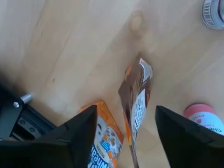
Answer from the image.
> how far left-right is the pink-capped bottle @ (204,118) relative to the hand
8.4cm to the right
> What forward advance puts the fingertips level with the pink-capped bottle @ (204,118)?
approx. 3.7cm
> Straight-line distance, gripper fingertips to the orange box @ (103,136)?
approx. 9.0cm
